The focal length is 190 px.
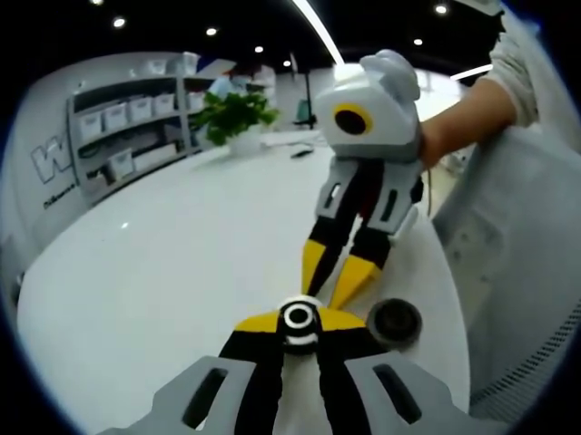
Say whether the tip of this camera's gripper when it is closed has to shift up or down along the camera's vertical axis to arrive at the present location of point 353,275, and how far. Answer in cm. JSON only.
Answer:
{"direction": "up", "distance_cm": 2.2}

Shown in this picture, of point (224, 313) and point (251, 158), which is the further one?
point (251, 158)

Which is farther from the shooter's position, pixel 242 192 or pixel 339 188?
pixel 242 192

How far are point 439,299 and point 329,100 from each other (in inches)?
7.39

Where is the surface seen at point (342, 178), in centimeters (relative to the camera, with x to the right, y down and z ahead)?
(4.1, -3.7, 16.0)

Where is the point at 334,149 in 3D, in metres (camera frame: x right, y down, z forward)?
(0.034, -0.063, 0.158)

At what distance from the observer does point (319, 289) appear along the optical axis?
0.491 feet

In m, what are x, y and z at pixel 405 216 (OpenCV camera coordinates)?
(0.075, -0.004, 0.116)

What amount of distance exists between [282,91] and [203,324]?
17.275 ft

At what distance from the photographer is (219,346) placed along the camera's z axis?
11.6 centimetres

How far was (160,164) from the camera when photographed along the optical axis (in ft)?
6.062

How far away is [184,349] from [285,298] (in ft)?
0.323

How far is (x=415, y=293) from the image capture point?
14.1 cm

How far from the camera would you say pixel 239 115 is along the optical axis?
643mm

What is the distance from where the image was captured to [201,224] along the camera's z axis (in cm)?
28.2

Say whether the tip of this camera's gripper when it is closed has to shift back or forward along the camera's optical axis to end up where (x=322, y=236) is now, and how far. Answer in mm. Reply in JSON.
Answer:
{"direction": "forward", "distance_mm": 37}

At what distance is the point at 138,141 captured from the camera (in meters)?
1.747

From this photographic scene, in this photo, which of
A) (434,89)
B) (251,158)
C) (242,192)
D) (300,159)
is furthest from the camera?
(434,89)

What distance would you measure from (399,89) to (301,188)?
0.285 m

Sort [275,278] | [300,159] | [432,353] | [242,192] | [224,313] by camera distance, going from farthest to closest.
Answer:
[300,159]
[242,192]
[275,278]
[224,313]
[432,353]

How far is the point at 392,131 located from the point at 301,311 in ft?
0.457

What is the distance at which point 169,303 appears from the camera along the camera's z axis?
0.149 meters

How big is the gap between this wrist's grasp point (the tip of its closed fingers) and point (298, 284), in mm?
54

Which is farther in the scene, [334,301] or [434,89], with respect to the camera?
[434,89]

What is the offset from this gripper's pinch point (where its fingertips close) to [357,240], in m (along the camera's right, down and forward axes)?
(0.041, -0.045, 0.016)

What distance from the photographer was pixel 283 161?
0.590 m

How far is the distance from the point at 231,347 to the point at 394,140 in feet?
0.499
